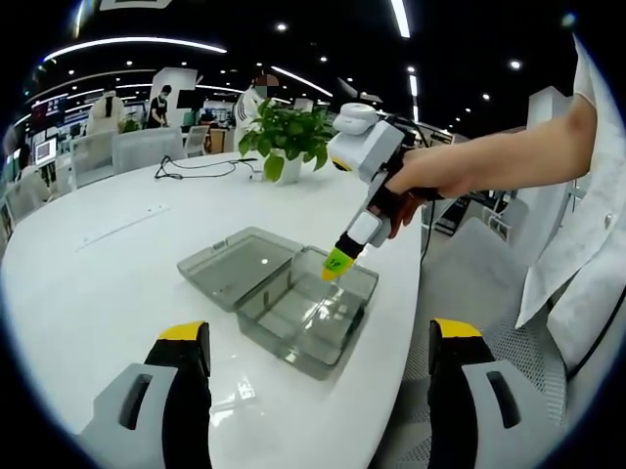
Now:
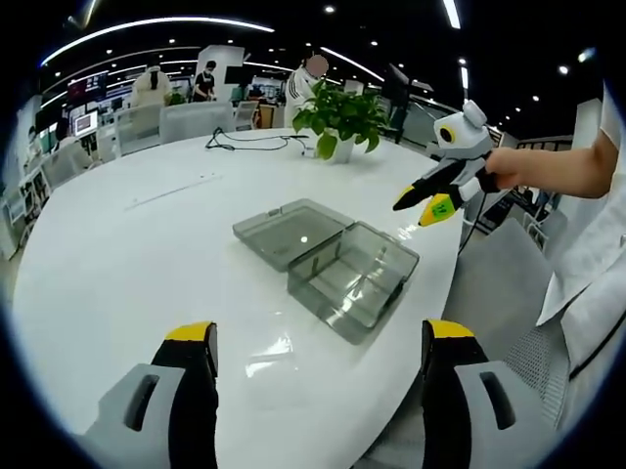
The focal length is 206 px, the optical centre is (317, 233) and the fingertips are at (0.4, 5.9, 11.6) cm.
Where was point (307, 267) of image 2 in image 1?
[257, 303]
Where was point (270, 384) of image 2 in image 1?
[239, 432]
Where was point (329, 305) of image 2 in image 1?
[284, 343]
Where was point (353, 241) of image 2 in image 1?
[304, 268]
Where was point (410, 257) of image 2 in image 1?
[368, 277]
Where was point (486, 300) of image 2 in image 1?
[458, 308]
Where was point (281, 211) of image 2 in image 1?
[227, 243]
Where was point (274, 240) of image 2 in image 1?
[220, 277]
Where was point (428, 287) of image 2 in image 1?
[392, 306]
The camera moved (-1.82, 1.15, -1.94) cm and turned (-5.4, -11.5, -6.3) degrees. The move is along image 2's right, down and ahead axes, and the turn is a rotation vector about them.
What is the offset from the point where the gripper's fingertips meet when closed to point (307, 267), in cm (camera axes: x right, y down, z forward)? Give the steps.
Same point in image 1: (257, 303)
Lens distortion: too large to triangulate
Estimated depth ≈ 26.1 cm
Right of the camera = (x − centre x) × depth / focal length = (307 − 317) × 26.1 / 206 = -1.3 cm
Down from the camera = (y − centre y) × depth / focal length = (267 − 233) × 26.1 / 206 = 4.3 cm
From the fingertips = (right, down, depth) − fingertips = (-1.3, 4.3, 26.1) − (0.4, 5.9, 11.6) = (-1.7, -1.6, 14.5) cm
Between the fingers? no
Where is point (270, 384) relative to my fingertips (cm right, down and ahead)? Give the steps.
Same point in image 1: (239, 432)
Lens distortion: too large to triangulate
Estimated depth ≈ 15.4 cm
Right of the camera ≈ -4.5 cm
Down from the camera ≈ 14.5 cm
From the fingertips = (right, down, depth) − fingertips = (-4.5, 14.5, 15.4) − (0.4, 5.9, 11.6) = (-4.9, 8.6, 3.8) cm
Between the fingers? no
